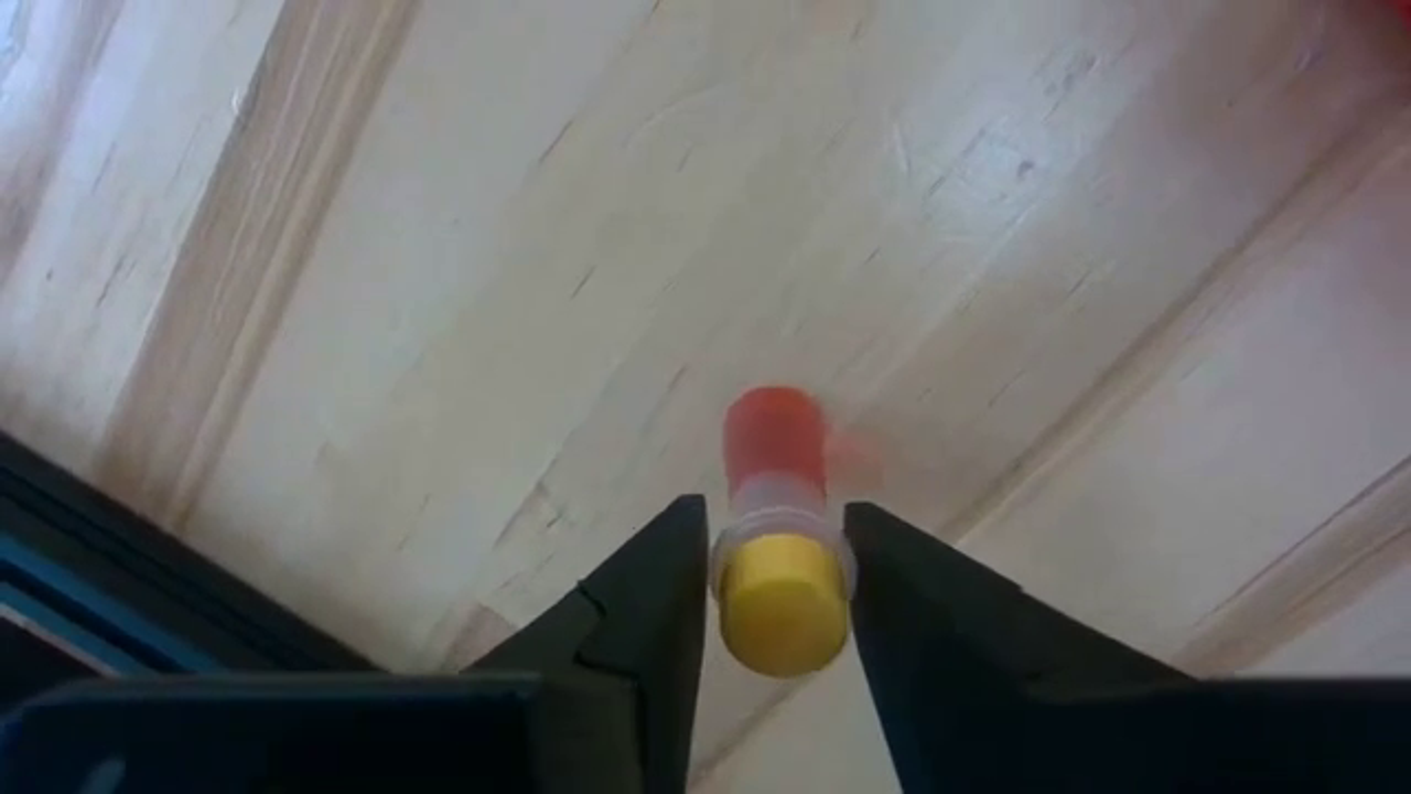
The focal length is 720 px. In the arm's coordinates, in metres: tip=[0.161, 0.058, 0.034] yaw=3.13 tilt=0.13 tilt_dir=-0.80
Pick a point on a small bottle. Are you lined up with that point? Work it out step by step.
Small bottle: at (774, 530)
Where the gripper would land: (777, 528)
Offset right in the picture ≈ -0.001 m
Offset up in the picture ≈ 0.008 m
Picture right, in the arm's axes = (cos(yaw), sin(yaw)) = (cos(3.13), sin(3.13)) = (-1.000, 0.012)
Picture up, in the arm's axes = (-sin(yaw), cos(yaw)) = (-0.012, -1.000)
Move = offset right · picture right + offset up · picture up = -0.001 · (-1.000, 0.012) + 0.008 · (-0.012, -1.000) = (0.001, -0.008) m
Target = tip + move = (0.161, 0.058) + (0.001, -0.008) = (0.162, 0.050) m
Length of the move = √(0.001² + (-0.008)²) = 0.008 m
Lined up (within 0.02 m)? 0.008 < 0.02, so yes
